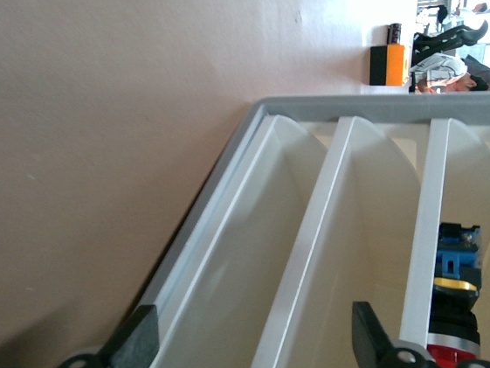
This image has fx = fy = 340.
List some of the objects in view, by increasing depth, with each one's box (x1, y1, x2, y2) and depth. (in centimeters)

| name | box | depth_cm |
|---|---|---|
| orange and black box | [369, 44, 411, 86] | 64.2 |
| black cylinder | [387, 23, 401, 45] | 76.3 |

